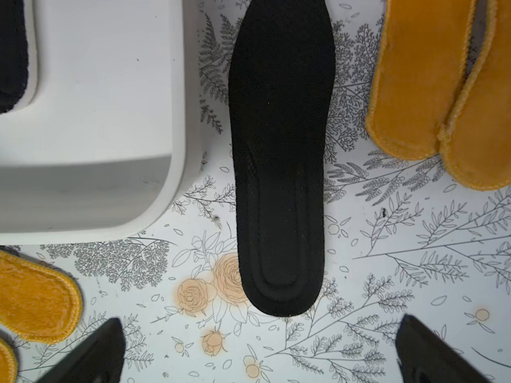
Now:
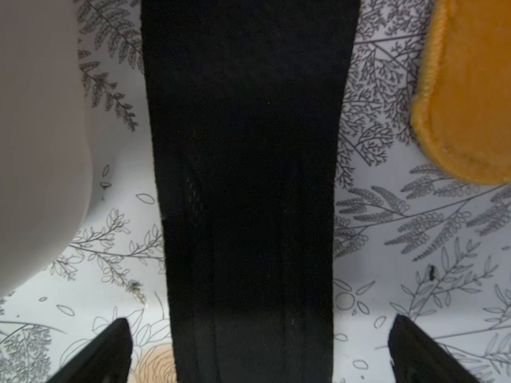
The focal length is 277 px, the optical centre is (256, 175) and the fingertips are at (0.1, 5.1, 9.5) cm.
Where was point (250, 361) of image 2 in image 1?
[278, 260]
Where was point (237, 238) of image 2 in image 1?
[272, 189]
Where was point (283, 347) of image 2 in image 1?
[297, 252]
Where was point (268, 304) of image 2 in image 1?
[289, 227]
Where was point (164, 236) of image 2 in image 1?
[235, 189]
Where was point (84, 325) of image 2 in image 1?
[187, 241]
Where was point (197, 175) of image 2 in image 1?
[253, 156]
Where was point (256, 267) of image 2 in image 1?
[282, 205]
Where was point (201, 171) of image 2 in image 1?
[255, 154]
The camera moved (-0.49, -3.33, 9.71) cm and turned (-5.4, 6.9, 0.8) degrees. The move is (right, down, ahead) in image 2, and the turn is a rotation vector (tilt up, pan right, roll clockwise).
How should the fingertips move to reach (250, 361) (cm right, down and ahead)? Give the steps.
In image 1: (278, 260)
Lens distortion: small
Corrected for the turn = (278, 260) rotated by (5.4, -6.9, -0.8) degrees = (245, 232)
Parallax in y = 232 - 361 = -129 px
Pixels from centre = 232 - 175 = 57 px
Depth = (focal length · move down - pixels from centre · move ahead) / parallax = (277 · (-3.33) - 57 · 9.71) / (-129) = (-922.41 - 553.47) / (-129) = -1475.88 / (-129) = 11.4 cm
Right of the camera ≈ -0.3 cm
Down from the camera ≈ 7.1 cm
From the fingertips = (right, down, depth) - fingertips = (-0.3, 7.1, 11.4) - (0.1, 5.1, 9.5) = (-0.4, 2.0, 1.9) cm
Between the fingers? no
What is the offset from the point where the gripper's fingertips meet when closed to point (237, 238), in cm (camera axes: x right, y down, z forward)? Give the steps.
In image 1: (272, 189)
Lens distortion: small
Corrected for the turn = (272, 189) rotated by (5.4, -6.9, -0.8) degrees = (239, 163)
Parallax in y = 163 - 238 = -75 px
Pixels from centre = 163 - 175 = -12 px
Depth = (focal length · move down - pixels from centre · move ahead) / parallax = (277 · (-3.33) - (-12) · 9.71) / (-75) = (-922.41 - (-116.52)) / (-75) = -805.89 / (-75) = 10.7 cm
Right of the camera = (x - centre x) · depth / focal length = (237 - 256) · 10.7 / 277 = -0.7 cm
Down from the camera = (y - centre y) · depth / focal length = (238 - 175) · 10.7 / 277 = 2.4 cm
From the fingertips = (right, down, depth) - fingertips = (-0.7, 2.4, 10.7) - (0.1, 5.1, 9.5) = (-0.8, -2.7, 1.2) cm
Between the fingers? no
